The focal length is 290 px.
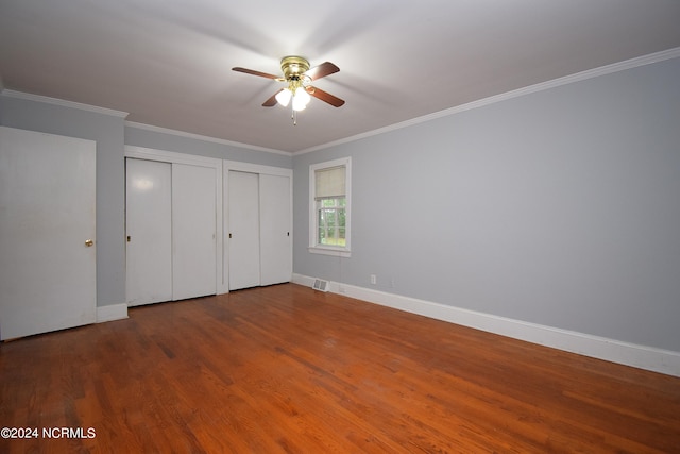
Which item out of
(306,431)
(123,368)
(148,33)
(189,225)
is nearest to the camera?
(306,431)

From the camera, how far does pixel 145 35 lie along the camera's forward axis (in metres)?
2.15

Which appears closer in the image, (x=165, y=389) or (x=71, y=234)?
(x=165, y=389)

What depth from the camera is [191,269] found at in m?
4.75

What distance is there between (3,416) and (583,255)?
4633 mm

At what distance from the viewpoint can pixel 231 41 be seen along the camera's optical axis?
7.33ft

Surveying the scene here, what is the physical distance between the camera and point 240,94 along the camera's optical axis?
3.15 m

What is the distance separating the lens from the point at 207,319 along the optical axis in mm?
3764

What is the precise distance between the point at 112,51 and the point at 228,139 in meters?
2.66

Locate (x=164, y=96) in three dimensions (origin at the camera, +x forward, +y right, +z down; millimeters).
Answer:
(3232, -1936, -1439)

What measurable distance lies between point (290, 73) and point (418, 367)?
271 centimetres

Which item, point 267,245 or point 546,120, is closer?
point 546,120

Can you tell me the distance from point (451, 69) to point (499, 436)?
2.82 metres

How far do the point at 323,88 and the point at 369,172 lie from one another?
5.76ft

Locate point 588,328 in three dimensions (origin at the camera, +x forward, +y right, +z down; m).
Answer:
(2.74, 2.31, 0.94)

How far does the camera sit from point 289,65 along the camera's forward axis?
243 centimetres

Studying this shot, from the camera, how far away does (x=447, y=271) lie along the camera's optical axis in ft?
12.1

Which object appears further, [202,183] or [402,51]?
[202,183]

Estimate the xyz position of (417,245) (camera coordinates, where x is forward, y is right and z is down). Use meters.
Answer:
(4.01, 1.05, 0.25)

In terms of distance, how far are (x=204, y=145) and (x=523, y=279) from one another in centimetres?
491

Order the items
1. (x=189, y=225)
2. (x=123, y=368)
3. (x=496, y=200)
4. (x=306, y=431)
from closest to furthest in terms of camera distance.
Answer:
(x=306, y=431), (x=123, y=368), (x=496, y=200), (x=189, y=225)

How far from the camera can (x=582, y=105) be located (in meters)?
2.76

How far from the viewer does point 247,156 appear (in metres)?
5.36
